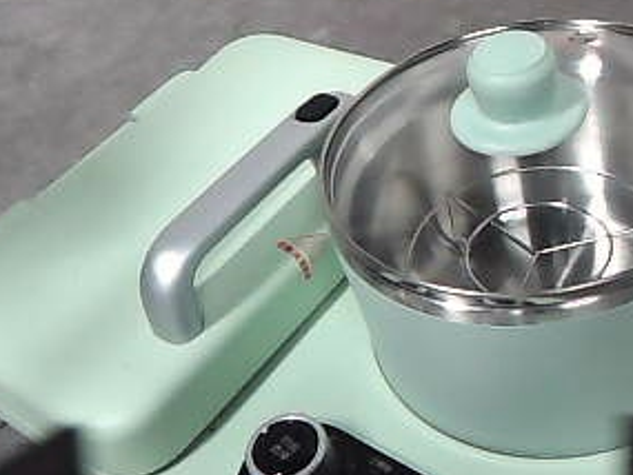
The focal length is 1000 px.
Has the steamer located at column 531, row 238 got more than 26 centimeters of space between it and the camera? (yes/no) yes
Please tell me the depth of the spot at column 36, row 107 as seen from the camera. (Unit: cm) 75.9 centimeters
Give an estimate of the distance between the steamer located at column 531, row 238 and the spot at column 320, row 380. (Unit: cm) 11.1 centimeters
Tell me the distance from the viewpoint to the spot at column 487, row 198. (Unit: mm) 393 millimeters
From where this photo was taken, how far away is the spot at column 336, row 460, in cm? 38.8 centimeters
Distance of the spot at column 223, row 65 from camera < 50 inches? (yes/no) yes
